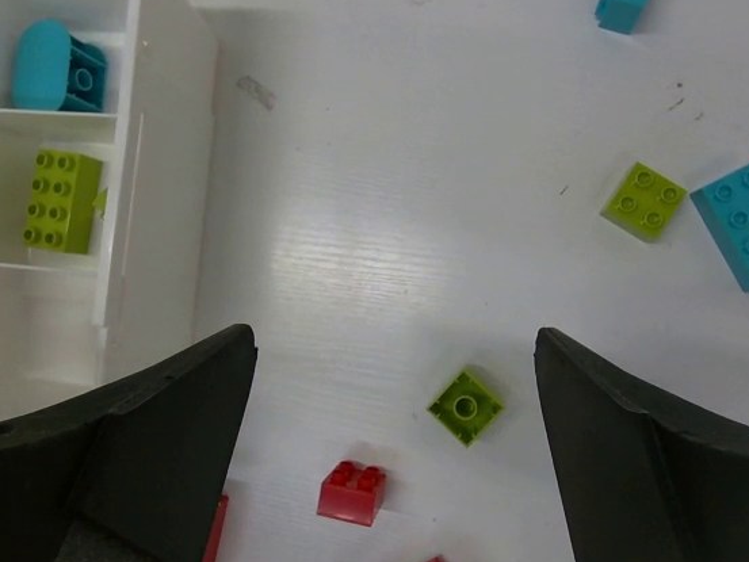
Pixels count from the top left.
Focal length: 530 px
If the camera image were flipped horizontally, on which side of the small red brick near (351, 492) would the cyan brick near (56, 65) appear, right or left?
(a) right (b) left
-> (a)
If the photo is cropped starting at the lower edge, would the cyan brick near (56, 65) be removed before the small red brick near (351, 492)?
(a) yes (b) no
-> (b)
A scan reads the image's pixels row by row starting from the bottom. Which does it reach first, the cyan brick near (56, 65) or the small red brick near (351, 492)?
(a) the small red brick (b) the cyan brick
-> (a)
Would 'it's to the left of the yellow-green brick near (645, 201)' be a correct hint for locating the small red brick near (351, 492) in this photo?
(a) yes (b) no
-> (a)
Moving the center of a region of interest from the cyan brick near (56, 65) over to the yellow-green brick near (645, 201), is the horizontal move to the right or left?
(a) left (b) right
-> (b)
